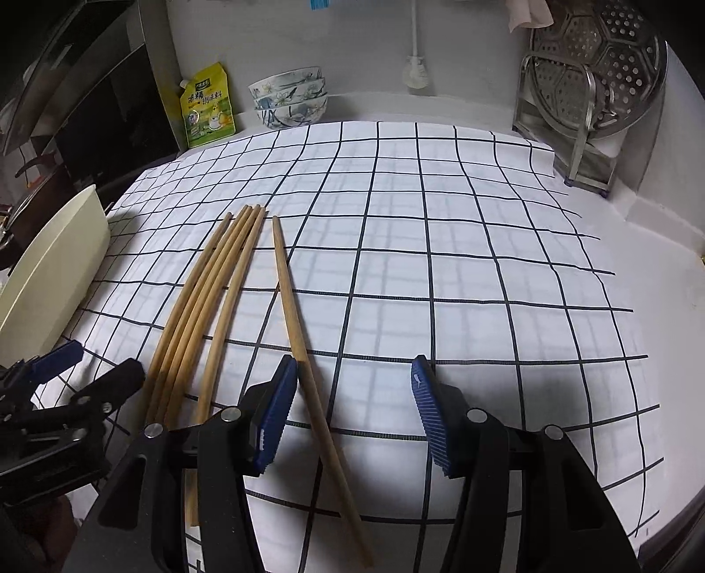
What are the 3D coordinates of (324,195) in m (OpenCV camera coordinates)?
(-0.027, -0.093, 0.229)

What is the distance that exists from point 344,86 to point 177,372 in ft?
1.62

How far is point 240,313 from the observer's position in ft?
0.52

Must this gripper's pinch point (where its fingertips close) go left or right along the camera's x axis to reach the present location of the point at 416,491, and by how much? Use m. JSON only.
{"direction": "right", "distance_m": 0.025}

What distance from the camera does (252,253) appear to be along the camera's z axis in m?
0.19

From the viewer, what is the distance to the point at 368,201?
216mm

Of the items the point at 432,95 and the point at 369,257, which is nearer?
the point at 369,257

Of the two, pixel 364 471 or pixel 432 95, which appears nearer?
pixel 364 471

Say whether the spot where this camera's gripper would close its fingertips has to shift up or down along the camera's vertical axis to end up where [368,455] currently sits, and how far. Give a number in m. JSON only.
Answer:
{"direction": "down", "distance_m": 0.031}

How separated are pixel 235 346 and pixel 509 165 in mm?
326

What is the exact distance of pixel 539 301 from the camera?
14.1 cm

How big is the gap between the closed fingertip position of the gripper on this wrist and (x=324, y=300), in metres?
0.05

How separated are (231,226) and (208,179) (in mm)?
156

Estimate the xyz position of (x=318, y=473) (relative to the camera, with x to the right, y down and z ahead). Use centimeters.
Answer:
(-1.5, 7.5, 10.0)

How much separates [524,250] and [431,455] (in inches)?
6.03

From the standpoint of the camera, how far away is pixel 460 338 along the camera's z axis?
5.27 inches

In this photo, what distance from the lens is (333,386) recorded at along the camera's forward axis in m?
0.12

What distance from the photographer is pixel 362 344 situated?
0.455 feet

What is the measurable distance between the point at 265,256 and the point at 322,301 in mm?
63

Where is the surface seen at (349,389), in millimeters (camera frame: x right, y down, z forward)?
(-2, 42, 124)

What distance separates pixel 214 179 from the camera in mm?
288

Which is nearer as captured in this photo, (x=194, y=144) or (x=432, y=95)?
(x=432, y=95)

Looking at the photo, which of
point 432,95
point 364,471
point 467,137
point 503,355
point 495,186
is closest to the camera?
point 364,471

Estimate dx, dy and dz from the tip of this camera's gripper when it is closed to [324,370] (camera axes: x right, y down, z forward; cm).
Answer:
(-1.6, -0.2, 0.2)

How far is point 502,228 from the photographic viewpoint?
18.3 centimetres

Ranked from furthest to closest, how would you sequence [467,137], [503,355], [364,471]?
[467,137]
[503,355]
[364,471]

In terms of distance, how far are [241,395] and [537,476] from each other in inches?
5.19
